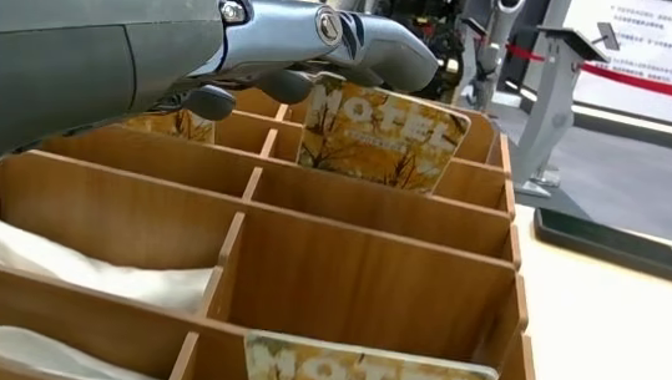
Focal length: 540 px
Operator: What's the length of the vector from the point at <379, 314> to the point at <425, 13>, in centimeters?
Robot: About 181.9cm, straight-line.
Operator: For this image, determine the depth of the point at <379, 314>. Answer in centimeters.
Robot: 19.4cm from the camera.
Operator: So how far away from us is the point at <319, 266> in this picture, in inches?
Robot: That's 7.4in.
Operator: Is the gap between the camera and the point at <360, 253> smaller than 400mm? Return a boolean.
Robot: true
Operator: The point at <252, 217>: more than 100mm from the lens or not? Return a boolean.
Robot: true
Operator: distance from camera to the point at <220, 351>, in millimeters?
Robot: Roughly 147mm.
